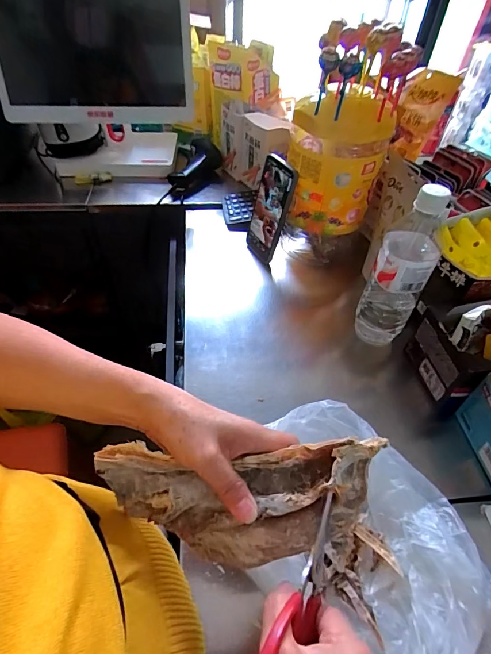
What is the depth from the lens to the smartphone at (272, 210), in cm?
59.8
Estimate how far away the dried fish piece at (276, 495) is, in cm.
28.6
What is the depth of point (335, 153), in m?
0.491
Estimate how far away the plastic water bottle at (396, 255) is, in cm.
46.8
